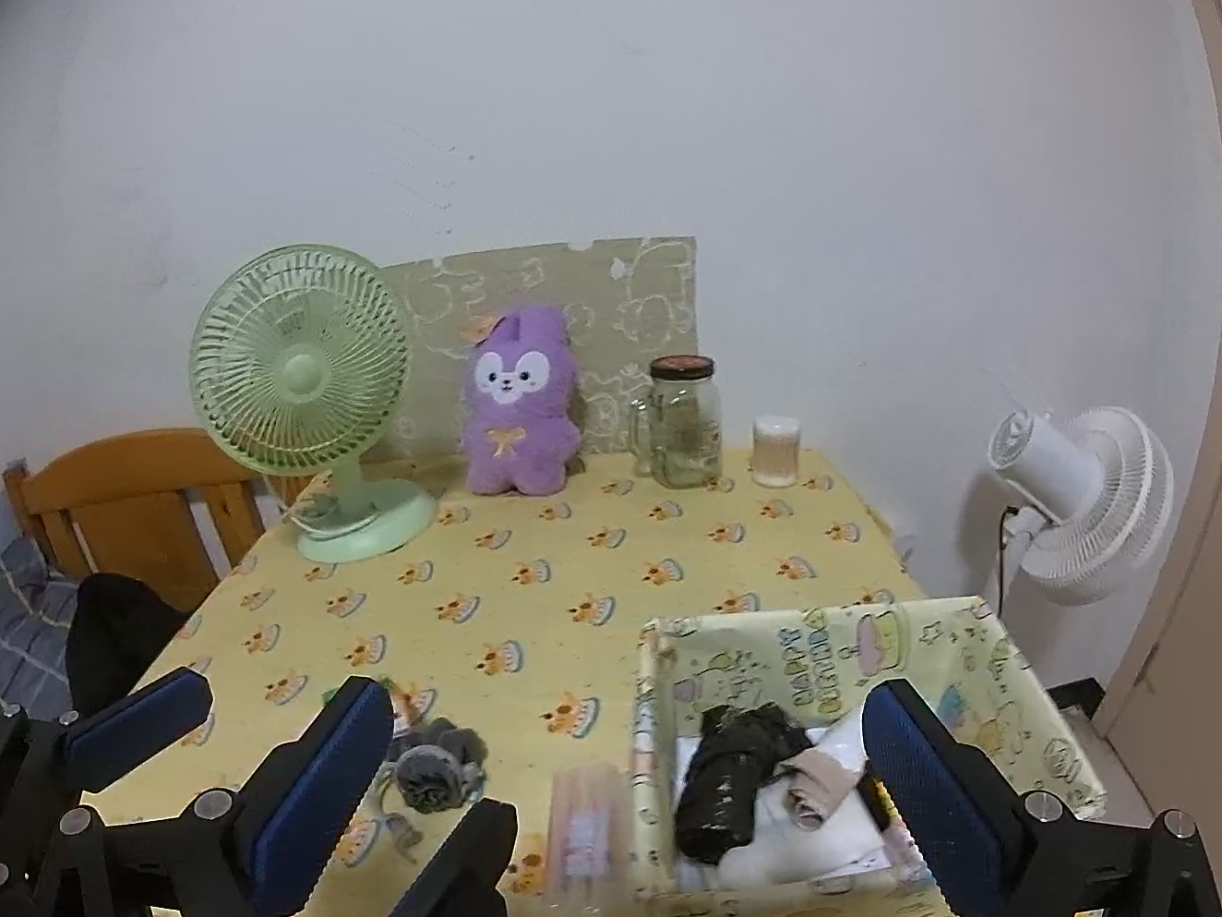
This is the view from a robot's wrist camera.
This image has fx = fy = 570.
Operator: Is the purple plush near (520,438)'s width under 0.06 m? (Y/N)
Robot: N
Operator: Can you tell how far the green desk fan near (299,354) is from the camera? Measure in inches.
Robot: ~16.0 in
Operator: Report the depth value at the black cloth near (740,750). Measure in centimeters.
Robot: ~23.9 cm
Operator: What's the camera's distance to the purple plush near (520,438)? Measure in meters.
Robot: ~0.618 m
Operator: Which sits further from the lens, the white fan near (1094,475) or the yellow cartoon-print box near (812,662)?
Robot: the white fan
